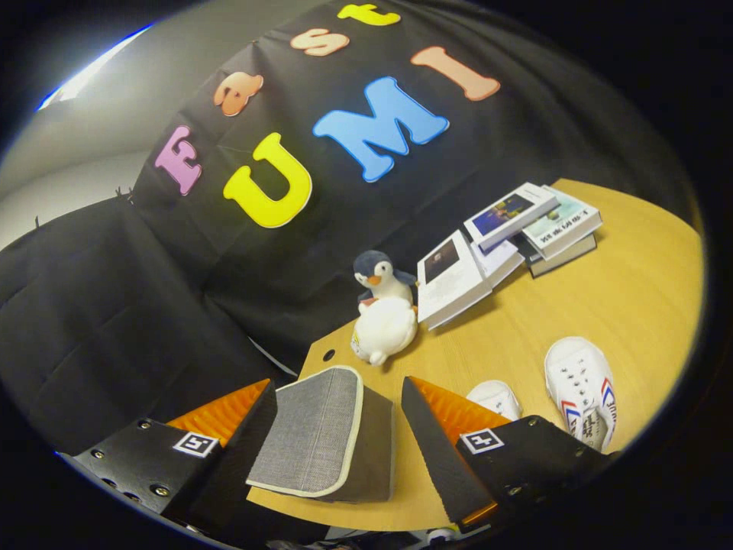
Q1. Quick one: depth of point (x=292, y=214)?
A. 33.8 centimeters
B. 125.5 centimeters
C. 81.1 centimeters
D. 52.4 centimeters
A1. C.

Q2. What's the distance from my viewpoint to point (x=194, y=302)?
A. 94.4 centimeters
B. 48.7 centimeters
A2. A.

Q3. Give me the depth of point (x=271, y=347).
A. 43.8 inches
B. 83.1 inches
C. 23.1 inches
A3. A.

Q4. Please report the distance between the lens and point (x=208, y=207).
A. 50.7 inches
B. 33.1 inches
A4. B.

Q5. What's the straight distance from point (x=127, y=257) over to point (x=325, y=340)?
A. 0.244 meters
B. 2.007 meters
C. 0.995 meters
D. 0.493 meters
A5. C.

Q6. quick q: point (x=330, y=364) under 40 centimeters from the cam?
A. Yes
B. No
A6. B.

